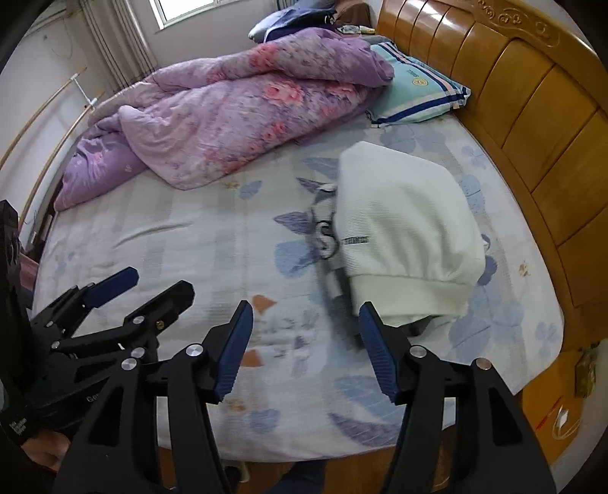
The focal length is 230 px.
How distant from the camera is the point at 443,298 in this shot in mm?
337

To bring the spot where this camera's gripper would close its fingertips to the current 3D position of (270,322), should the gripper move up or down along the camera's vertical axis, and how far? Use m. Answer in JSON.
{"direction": "down", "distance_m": 0.112}

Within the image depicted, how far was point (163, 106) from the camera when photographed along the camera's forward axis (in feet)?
2.137

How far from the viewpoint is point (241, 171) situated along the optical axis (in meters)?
0.639

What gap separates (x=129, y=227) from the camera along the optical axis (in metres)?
0.605

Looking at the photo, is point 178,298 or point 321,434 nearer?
point 178,298

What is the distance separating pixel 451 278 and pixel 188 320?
53.1 centimetres

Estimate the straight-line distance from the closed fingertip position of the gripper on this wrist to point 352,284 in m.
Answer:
0.233

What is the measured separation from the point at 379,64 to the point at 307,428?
916mm

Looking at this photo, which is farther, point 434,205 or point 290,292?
point 290,292

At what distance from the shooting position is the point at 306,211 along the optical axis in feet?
1.825

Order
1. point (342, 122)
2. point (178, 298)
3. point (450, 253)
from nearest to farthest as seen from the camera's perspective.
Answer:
point (178, 298) < point (450, 253) < point (342, 122)

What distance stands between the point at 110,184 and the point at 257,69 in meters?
0.719

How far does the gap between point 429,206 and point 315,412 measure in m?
0.421

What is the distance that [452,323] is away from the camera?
0.400 meters

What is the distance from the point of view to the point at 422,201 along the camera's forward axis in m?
0.340

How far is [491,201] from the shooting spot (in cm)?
48.8

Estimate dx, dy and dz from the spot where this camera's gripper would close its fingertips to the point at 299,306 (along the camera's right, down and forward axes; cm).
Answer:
(-1.0, 7.9, 32.9)

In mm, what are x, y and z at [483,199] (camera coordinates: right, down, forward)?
(488, -132, 494)

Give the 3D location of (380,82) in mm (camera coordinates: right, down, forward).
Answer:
(228, -495, 548)

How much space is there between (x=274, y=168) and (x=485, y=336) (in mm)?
683

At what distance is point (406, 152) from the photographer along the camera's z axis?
1.939 feet

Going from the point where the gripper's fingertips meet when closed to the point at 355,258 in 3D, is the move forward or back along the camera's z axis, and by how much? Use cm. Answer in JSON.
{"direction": "forward", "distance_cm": 21.7}

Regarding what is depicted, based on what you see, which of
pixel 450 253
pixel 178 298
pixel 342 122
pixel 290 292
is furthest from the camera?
pixel 342 122

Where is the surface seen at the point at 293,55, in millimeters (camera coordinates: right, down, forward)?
(-30, -528, 482)

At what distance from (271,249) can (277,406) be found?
33.7 centimetres
